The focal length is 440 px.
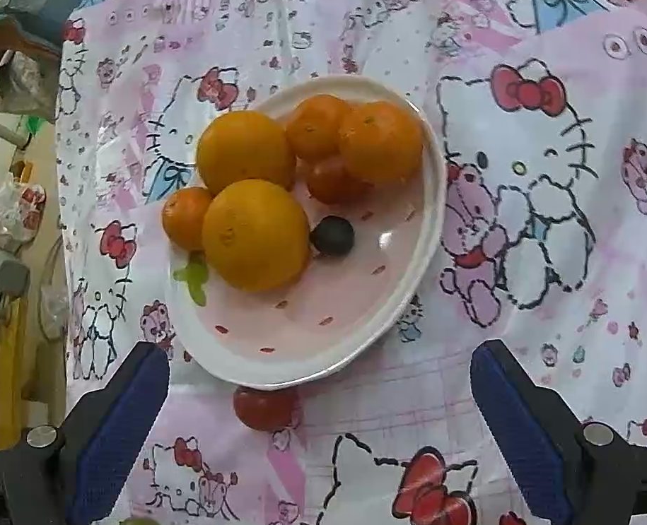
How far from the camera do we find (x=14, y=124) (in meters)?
2.141

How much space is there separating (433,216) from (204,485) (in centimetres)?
20.9

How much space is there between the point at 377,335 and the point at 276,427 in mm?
85

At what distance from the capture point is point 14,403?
113.7 cm

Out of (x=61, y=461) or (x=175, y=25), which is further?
(x=175, y=25)

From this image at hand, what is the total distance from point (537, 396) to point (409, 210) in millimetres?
154

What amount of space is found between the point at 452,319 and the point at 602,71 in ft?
0.507

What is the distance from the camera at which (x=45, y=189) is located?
1.793 metres

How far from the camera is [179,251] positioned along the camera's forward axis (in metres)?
0.296

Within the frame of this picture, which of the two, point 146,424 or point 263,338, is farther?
point 263,338

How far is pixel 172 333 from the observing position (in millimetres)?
295

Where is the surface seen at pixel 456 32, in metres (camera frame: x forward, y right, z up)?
(0.230, 0.082, 0.139)

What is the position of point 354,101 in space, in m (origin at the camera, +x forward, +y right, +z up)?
(0.254, 0.019, 0.098)

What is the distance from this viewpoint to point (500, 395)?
0.092m

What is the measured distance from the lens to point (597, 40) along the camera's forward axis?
184mm

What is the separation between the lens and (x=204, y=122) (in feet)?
1.127

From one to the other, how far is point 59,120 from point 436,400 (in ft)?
1.706

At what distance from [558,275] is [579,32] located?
141 millimetres

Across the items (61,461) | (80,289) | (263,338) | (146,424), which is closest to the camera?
(61,461)

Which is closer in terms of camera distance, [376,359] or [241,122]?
[376,359]

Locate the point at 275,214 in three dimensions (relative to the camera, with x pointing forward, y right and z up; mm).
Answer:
(227, -25, 25)

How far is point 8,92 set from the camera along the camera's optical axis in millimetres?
663

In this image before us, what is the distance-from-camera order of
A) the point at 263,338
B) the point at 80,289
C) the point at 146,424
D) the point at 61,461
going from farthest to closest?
the point at 80,289
the point at 263,338
the point at 146,424
the point at 61,461
